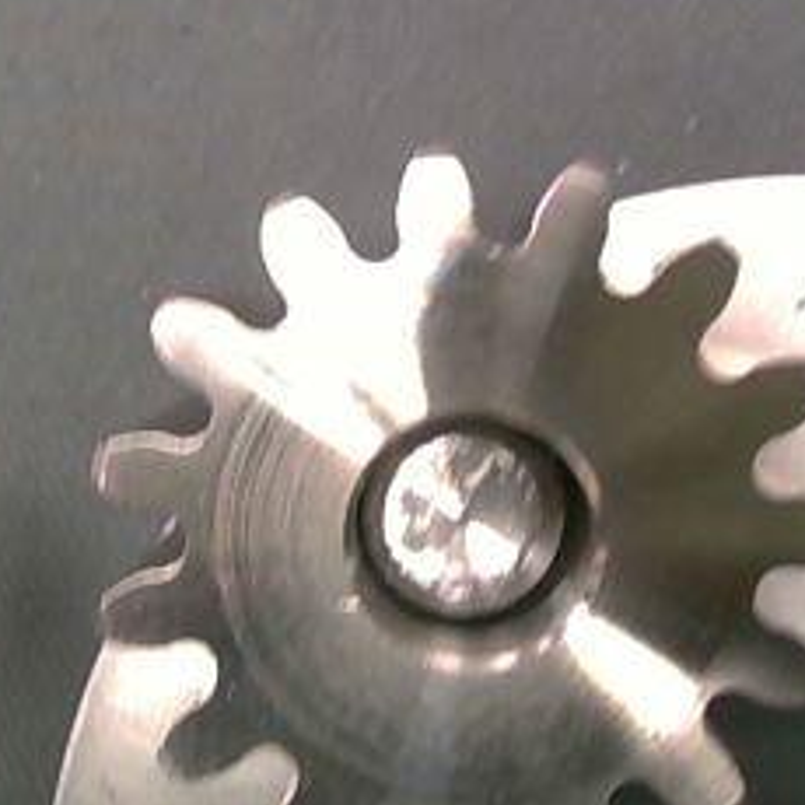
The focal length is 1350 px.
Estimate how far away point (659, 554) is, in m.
0.087
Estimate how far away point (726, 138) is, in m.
0.126
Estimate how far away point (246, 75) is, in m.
0.126
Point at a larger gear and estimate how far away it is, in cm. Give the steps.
Position in the image: (481, 537)
Edge pixels: (117, 438), (753, 593)
Apparent size = sqrt((753 - 117)^2 + (593 - 438)^2) = 655 px
Physical size: about 4.3 cm
Distance = focal length * physical size / apparent size = 1350 * 4.3 / 655 = 8.9 cm
